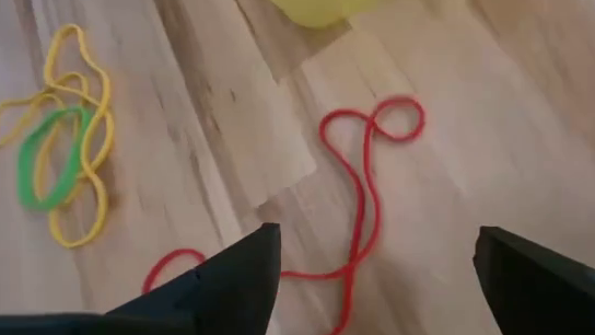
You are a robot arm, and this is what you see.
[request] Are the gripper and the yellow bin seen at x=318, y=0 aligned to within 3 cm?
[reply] Nope
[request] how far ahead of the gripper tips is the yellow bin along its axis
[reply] 6.4 cm
